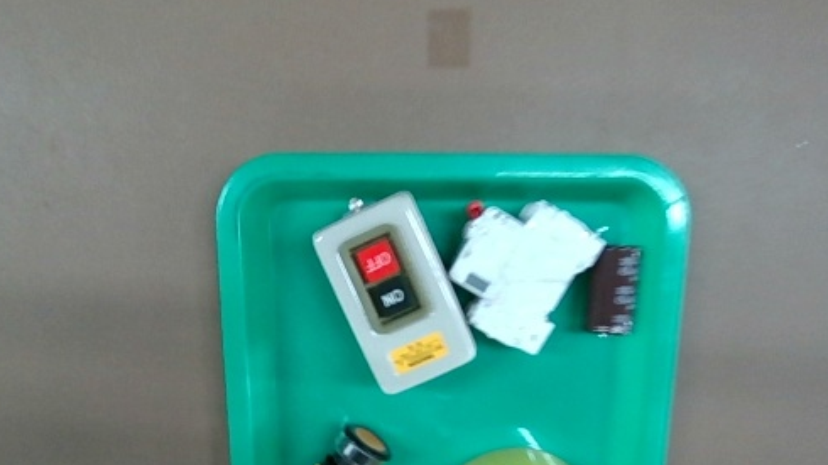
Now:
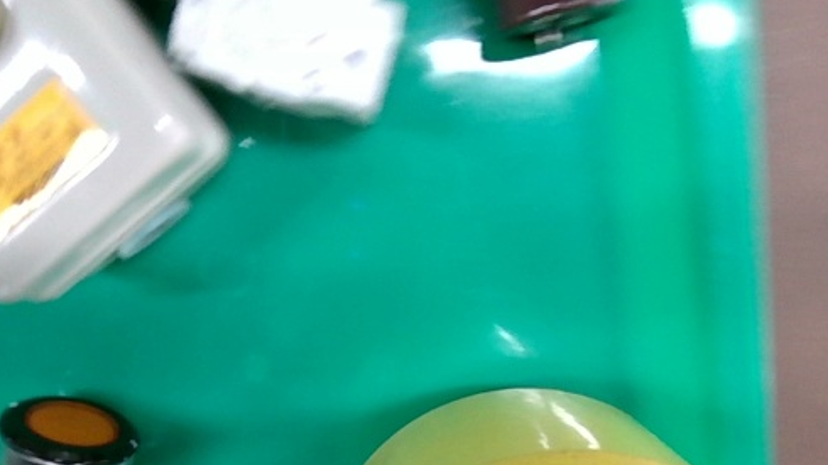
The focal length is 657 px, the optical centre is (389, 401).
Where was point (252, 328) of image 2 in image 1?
[449, 414]
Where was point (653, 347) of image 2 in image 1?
[618, 462]
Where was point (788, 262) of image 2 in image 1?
[683, 439]
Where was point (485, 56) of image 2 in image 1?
[576, 331]
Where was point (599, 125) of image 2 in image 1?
[615, 367]
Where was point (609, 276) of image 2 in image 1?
[606, 427]
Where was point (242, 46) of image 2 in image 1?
[495, 323]
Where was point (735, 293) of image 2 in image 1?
[656, 448]
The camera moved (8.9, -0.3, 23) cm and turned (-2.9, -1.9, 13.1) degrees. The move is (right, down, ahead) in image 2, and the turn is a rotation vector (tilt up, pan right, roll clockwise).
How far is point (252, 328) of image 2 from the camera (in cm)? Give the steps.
Match in image 1: (449, 414)
Lens distortion: small
With the camera's turn undone = (449, 414) rotated by (2.9, 1.9, -13.1) degrees = (469, 365)
Shift in x = 469 - 252 = 217 px
Pixels from centre = 469 - 389 = 80 px
Depth = (focal length * move right - pixels from centre * move ahead) / shift = (657 * 8.9 - 80 * 23) / 217 = (5847.3 - 1840) / 217 = 4007.3 / 217 = 18.5 cm
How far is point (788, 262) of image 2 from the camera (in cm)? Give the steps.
Match in image 1: (683, 439)
Lens distortion: small
With the camera's turn undone = (683, 439) rotated by (2.9, 1.9, -13.1) degrees = (707, 335)
Shift in x = 707 - 788 = -81 px
Pixels from centre = 707 - 389 = 318 px
Depth = (focal length * move right - pixels from centre * move ahead) / shift = (657 * 8.9 - 318 * 23) / (-81) = (5847.3 - 7314) / (-81) = -1466.7 / (-81) = 18.1 cm
